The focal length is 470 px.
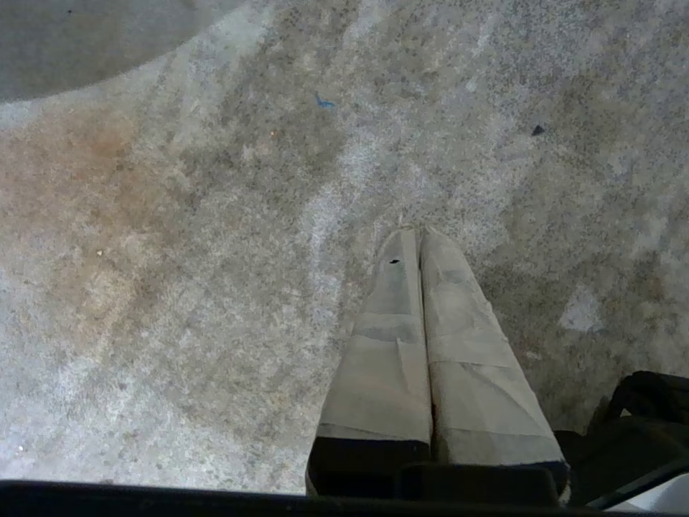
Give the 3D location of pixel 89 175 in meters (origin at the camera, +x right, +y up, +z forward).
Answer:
(-0.290, 0.094, 0.546)

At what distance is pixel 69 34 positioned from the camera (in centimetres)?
52.7

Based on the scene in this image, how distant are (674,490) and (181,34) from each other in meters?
0.61

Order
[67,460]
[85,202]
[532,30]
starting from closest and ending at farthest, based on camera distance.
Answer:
1. [532,30]
2. [85,202]
3. [67,460]

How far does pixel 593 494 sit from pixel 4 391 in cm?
65.5

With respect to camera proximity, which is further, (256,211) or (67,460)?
(67,460)

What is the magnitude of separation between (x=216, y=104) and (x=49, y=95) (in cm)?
18.6

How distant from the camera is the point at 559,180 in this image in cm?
51.5

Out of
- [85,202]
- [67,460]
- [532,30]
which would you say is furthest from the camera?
[67,460]

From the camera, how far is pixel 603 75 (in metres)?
0.50

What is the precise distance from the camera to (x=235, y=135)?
53.0 centimetres

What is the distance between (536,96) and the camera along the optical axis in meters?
0.50

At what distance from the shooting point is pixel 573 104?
0.50m

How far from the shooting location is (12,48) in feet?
1.75

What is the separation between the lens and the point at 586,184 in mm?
513

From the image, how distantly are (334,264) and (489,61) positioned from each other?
0.934ft

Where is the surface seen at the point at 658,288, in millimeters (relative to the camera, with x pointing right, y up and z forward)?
(371, -35, 524)

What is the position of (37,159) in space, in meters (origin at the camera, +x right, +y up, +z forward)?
(-0.348, 0.112, 0.548)

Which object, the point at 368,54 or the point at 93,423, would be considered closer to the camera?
the point at 368,54

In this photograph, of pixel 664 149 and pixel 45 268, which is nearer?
pixel 664 149

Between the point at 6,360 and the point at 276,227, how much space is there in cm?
37.0

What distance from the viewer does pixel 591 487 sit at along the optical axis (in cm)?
33.4

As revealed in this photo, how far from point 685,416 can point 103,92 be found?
692 mm
